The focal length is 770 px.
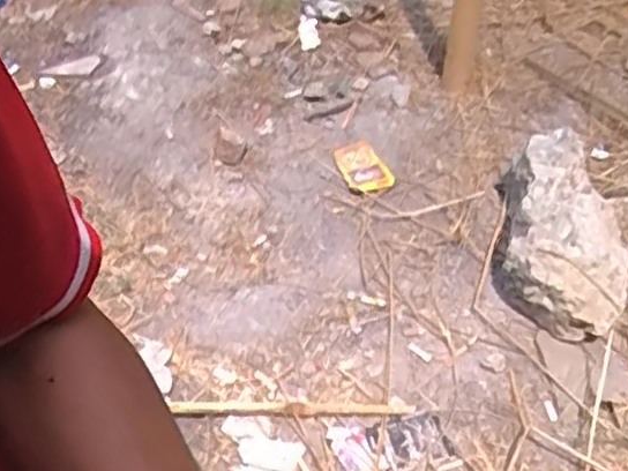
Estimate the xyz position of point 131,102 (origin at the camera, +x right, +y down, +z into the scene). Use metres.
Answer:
(-0.293, -0.214, 1.251)

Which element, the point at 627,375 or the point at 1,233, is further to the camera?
the point at 627,375

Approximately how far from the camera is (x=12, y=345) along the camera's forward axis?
41.5cm

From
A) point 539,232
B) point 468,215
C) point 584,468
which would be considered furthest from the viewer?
point 468,215

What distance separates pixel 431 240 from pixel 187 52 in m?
0.544

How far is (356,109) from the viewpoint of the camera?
1.263m

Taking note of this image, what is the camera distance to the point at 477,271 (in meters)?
1.067

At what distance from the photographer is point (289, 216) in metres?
1.124

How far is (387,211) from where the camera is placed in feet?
3.636

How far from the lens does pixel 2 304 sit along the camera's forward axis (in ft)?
1.158

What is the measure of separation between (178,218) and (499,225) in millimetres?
467

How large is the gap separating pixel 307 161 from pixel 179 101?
8.86 inches

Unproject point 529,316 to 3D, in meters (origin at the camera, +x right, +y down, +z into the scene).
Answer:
(0.283, 0.107, 1.007)

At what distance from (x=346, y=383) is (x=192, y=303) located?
0.788 feet

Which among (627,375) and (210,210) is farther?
(210,210)

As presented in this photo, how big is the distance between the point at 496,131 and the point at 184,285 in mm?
555

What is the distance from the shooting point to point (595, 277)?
0.970 metres

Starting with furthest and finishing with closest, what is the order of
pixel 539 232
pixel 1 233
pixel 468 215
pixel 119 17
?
pixel 119 17 > pixel 468 215 > pixel 539 232 > pixel 1 233

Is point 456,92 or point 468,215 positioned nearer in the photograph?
point 468,215

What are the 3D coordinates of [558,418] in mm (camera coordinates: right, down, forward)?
(292, 219, 915)

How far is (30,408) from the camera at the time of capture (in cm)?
40.5

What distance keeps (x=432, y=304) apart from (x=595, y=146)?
0.392 m

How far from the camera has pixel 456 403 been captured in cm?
93.0
